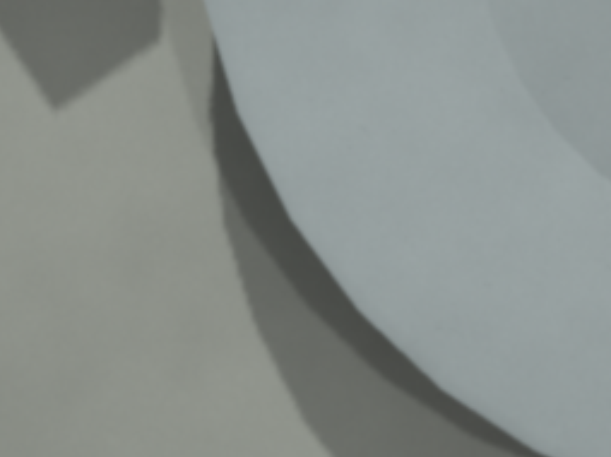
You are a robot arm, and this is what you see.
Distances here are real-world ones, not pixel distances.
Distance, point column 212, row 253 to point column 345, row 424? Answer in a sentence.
Between point column 212, row 253 and point column 345, row 424, the distance is 0.043 meters.
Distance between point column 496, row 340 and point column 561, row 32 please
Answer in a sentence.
Point column 561, row 32 lies at a distance from point column 496, row 340 of about 0.060 meters.
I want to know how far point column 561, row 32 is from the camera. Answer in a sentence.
The z-distance from the camera to point column 561, row 32 is 0.187 meters.
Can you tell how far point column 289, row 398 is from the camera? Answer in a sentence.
In this image, the depth of point column 289, row 398 is roughly 0.195 meters.
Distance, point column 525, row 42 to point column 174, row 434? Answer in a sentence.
As the crow flies, point column 525, row 42 to point column 174, row 434 is 0.102 meters.
